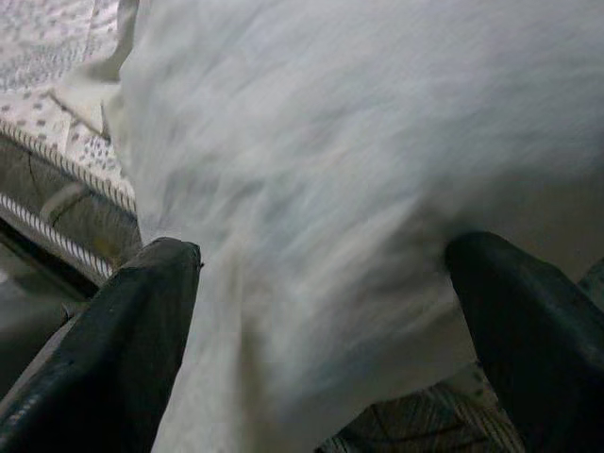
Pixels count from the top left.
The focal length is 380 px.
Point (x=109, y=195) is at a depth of 267 millimeters.
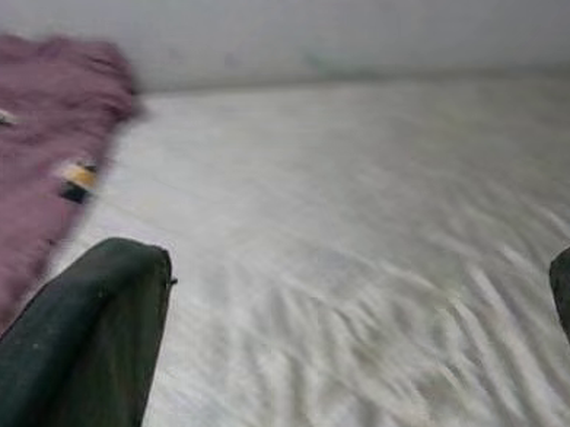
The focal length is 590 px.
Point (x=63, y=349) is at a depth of 67 millimeters.
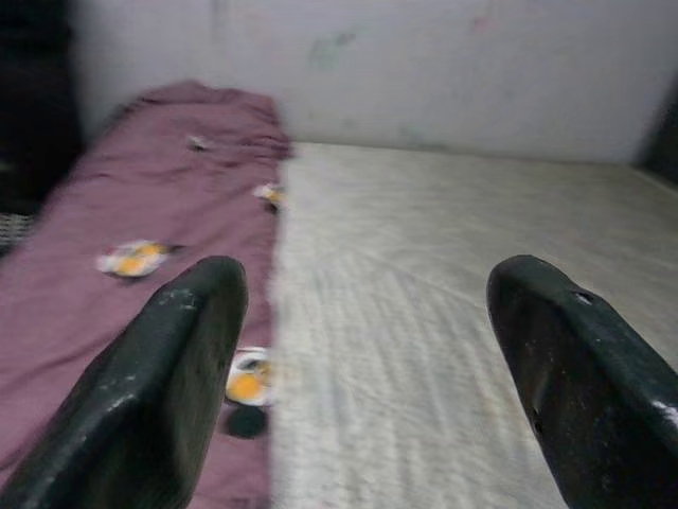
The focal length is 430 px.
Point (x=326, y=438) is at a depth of 502 millimeters.
